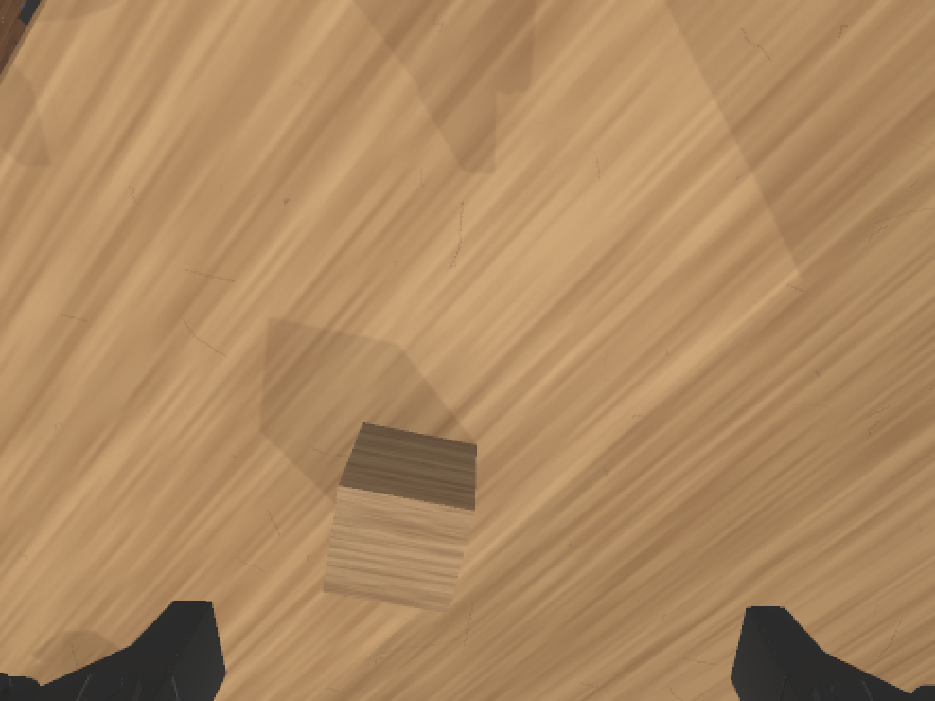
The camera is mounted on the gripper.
The distance from the fingertips to the cube at [402, 518] is 2.0 in.
The left/right gap between the gripper fingers and the point at [706, 57] measures 2.0 in right.
To line the gripper up with the point at [612, 448], it needs to move 1.5 in right.
For the fingers to point right at the point at [706, 57], the wrist-cam view says move up.
Viewed through the wrist-mounted camera, the point at [852, 313] is displaced vertically from the gripper's boresight by 1.4 in up.
